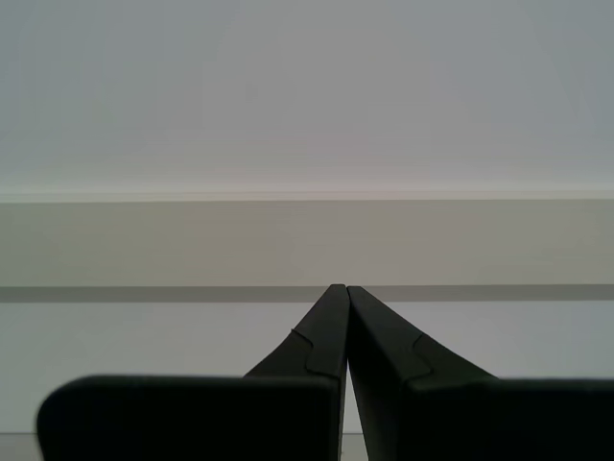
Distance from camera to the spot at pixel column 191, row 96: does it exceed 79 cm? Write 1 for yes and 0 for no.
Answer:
0
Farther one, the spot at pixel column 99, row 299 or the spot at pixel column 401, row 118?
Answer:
spot at pixel column 99, row 299
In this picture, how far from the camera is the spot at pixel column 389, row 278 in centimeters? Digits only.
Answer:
37.9
